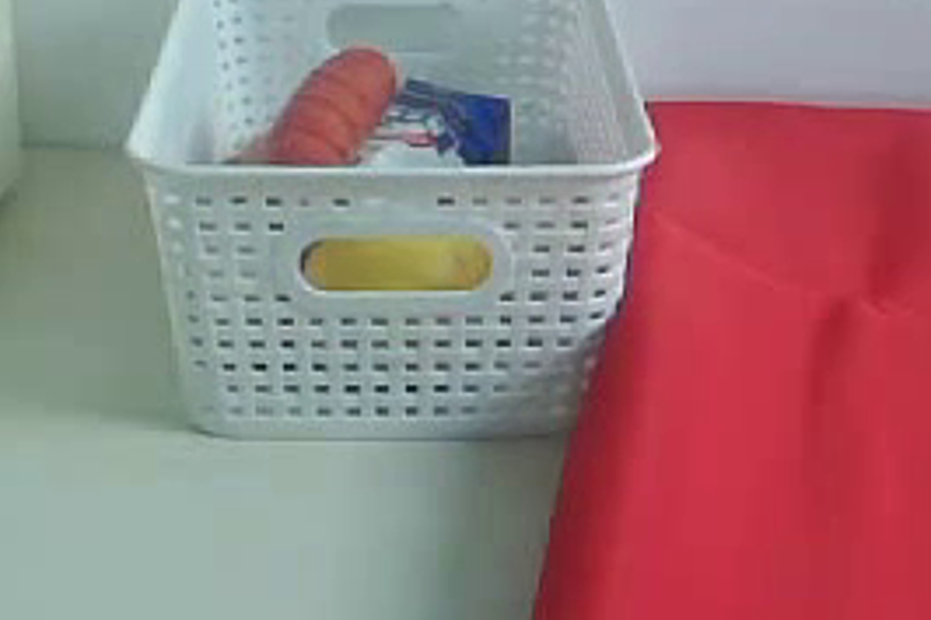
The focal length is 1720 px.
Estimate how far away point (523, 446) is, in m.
0.510
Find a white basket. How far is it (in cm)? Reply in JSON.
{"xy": [288, 359], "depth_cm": 49.6}
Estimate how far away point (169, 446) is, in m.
0.506
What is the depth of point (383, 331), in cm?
49.2
